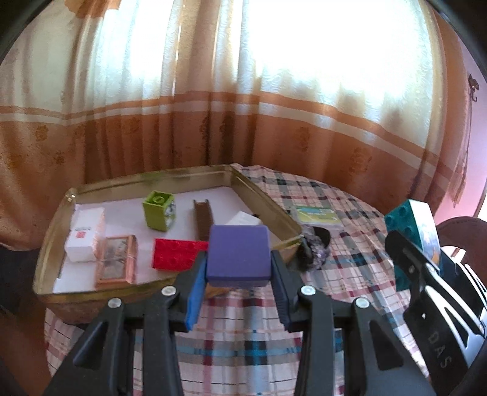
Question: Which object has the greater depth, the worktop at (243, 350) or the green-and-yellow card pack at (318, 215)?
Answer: green-and-yellow card pack

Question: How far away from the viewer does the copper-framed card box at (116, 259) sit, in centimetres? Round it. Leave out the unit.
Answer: 16

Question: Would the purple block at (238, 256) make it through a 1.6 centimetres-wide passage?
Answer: No.

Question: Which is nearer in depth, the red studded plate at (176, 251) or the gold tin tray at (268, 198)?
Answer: red studded plate

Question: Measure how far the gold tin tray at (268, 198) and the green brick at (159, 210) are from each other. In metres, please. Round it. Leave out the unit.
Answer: 0.14

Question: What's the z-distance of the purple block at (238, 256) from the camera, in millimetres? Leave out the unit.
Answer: 108

